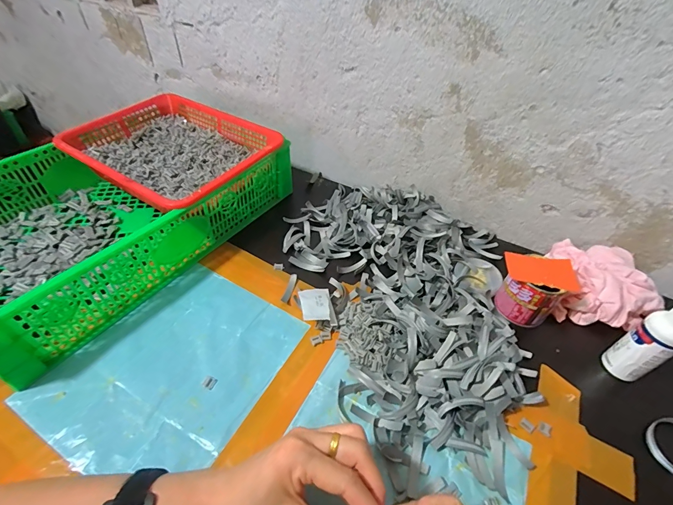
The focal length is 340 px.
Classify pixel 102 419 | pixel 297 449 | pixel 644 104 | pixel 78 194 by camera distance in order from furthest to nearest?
pixel 78 194
pixel 644 104
pixel 102 419
pixel 297 449

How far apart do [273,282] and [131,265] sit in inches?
6.96

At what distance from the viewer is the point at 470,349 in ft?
1.30

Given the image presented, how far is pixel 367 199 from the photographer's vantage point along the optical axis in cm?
61.3

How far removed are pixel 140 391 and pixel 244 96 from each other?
0.56 metres

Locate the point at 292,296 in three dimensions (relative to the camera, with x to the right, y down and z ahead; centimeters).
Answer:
(-6.1, 6.0, 46.1)

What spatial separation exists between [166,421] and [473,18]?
22.61 inches

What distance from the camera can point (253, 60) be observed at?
2.032 feet

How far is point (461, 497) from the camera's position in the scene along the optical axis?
310 mm

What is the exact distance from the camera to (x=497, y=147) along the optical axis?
502mm

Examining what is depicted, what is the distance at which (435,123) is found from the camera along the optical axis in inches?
20.68

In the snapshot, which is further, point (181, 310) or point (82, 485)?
point (181, 310)

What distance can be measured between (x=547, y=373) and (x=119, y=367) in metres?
0.49

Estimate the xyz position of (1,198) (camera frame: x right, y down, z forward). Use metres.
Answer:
(-0.483, -0.078, 0.486)

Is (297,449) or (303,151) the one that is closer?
(297,449)

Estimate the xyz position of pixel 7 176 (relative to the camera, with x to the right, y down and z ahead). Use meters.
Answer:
(-0.474, -0.109, 0.485)

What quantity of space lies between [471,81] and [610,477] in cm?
47.5

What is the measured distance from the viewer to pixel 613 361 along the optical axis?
405 millimetres

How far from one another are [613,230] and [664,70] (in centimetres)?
20.4

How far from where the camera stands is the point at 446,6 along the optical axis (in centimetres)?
43.5

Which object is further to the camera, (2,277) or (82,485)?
(2,277)

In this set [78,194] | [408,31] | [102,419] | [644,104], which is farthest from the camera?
[78,194]

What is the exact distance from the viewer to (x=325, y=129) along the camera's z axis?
627 mm
